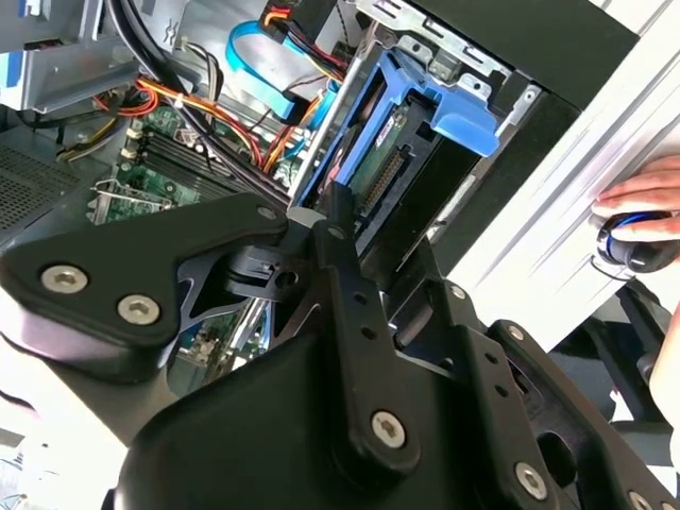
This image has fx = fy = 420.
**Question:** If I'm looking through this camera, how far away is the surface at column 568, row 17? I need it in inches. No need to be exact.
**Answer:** About 7 in

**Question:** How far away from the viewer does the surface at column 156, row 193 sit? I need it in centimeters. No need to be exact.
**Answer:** About 40 cm

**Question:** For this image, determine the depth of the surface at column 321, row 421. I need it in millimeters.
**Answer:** About 68 mm

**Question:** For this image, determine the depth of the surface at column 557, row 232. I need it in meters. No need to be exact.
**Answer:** About 0.42 m

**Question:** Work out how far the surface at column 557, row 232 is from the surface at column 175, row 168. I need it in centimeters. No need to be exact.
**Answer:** About 38 cm

